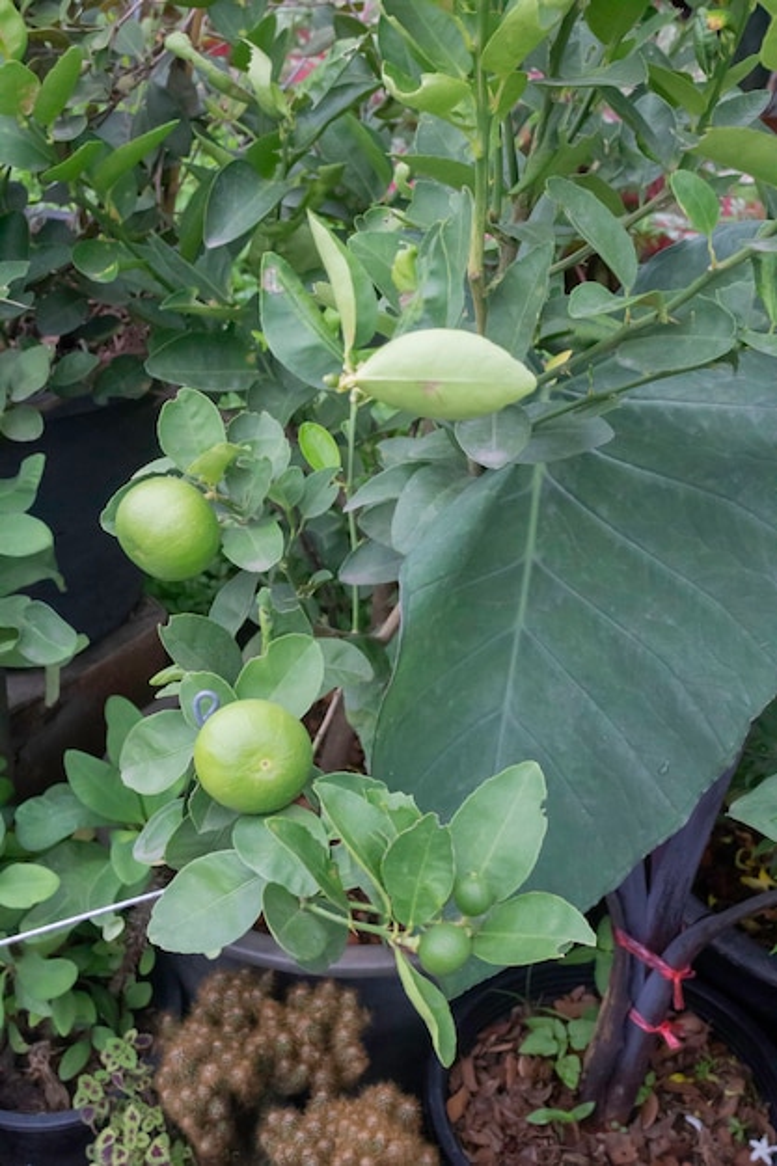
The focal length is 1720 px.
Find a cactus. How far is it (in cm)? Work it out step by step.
Position in the image: (256, 1057)
Edges: (163, 1107), (356, 999)
Size in pixels = sqrt((356 - 163)**2 + (1107 - 999)**2) = 221 px
True size ~ 12.9 cm
Distance = focal length * true size / size in pixels = 1720 * 12.9 / 221 = 100.4 cm
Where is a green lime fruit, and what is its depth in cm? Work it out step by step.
Position in the image: (252, 757)
Edges: (194, 744), (310, 768)
Size in pixels = sqrt((310 - 194)**2 + (768 - 744)**2) = 118 px
True size ~ 4.9 cm
Distance = focal length * true size / size in pixels = 1720 * 4.9 / 118 = 71.4 cm
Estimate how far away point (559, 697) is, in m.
0.797
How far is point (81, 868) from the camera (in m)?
1.069
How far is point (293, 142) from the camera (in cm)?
92.1
